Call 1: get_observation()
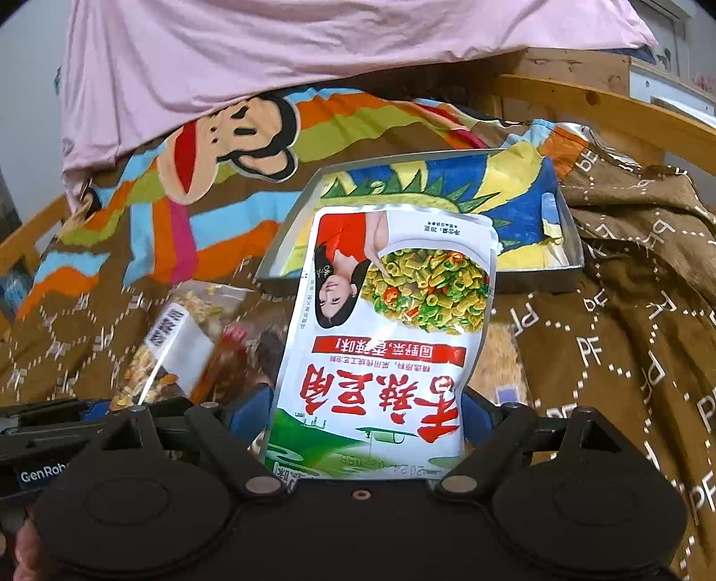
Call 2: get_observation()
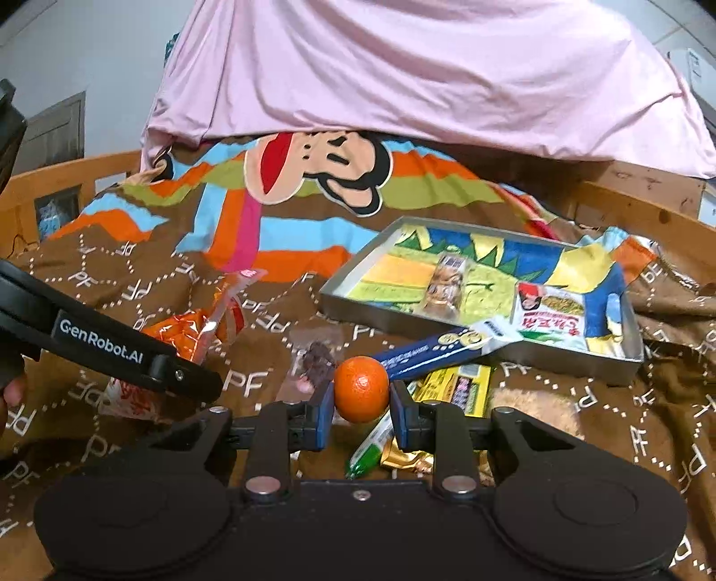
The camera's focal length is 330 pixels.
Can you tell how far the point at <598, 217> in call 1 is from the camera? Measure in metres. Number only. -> 0.287
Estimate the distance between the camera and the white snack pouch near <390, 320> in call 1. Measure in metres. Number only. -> 0.127
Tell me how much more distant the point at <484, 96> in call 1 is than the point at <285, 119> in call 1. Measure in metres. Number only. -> 0.087
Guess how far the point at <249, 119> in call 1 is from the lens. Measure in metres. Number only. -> 0.562
